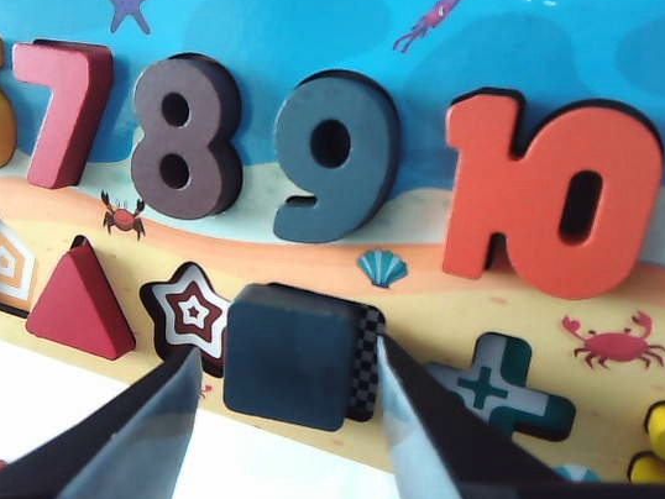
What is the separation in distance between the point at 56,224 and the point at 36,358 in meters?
0.053

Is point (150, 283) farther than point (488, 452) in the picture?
Yes

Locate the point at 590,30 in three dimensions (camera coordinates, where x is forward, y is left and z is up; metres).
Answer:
(0.110, -0.049, 0.042)

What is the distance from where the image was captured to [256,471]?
0.170 meters

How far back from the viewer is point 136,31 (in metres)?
0.144

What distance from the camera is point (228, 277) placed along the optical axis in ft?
0.511

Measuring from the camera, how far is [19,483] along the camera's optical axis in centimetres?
6.0

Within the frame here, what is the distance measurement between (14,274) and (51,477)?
0.151 m

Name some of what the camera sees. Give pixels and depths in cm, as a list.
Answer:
- cube (293,353): 14.1 cm

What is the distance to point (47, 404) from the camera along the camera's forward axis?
0.635 ft

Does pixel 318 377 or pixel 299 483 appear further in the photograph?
pixel 299 483

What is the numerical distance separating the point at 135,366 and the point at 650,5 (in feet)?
0.534

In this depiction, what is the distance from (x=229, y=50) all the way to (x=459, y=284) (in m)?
0.079

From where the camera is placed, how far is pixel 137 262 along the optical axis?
166mm

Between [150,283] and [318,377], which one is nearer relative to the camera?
[318,377]

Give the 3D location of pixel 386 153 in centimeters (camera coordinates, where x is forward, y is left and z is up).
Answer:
(12.3, -1.2, 2.1)

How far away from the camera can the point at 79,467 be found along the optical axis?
0.207ft

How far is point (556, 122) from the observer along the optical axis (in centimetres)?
11.0
